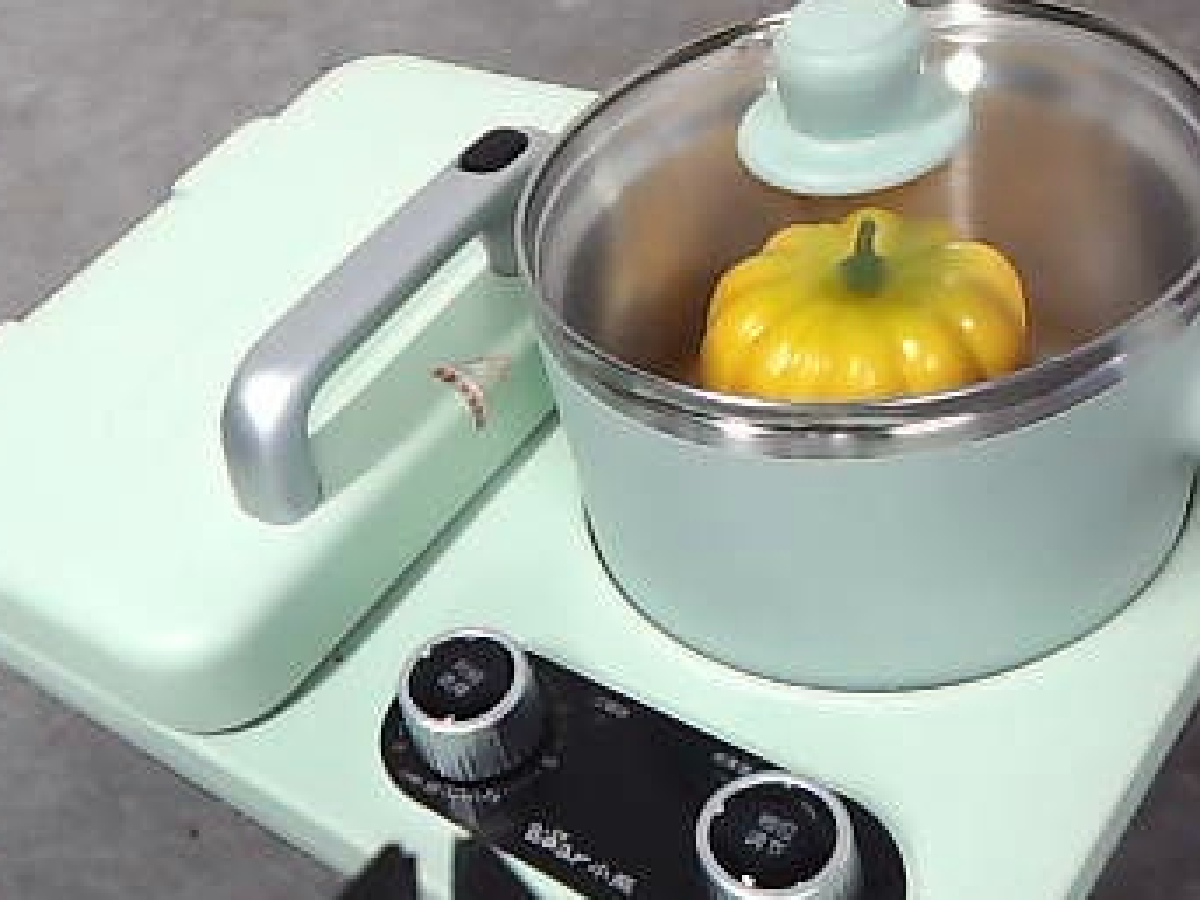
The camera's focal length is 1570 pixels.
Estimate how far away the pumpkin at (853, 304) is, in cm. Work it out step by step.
Physical size ≈ 7.7 cm
Endpoints: (708, 304), (1026, 304)
Apparent size = 1026 - 708 = 318 px
Depth = focal length · physical size / apparent size = 1570 · 7.7 / 318 = 38.0 cm
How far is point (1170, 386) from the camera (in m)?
0.33
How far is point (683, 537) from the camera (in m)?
0.36
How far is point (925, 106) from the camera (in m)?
0.33
